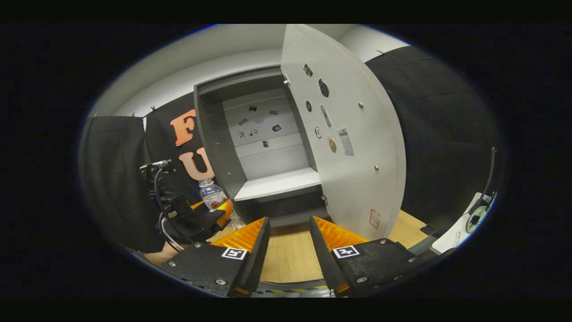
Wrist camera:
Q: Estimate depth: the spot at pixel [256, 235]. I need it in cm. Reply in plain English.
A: From the viewpoint of this photo, the spot at pixel [256, 235] is 10.8 centimetres away.
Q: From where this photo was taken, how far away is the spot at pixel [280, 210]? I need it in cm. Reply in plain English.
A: The camera is separated from the spot at pixel [280, 210] by 82.3 centimetres.
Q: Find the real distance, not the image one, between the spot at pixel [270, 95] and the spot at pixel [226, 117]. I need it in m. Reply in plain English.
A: The spot at pixel [270, 95] and the spot at pixel [226, 117] sit about 0.316 metres from each other.
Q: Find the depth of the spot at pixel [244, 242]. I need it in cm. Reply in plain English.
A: The spot at pixel [244, 242] has a depth from the camera of 9.2 centimetres.
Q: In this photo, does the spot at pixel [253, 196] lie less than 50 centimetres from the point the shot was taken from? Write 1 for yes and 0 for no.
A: 0
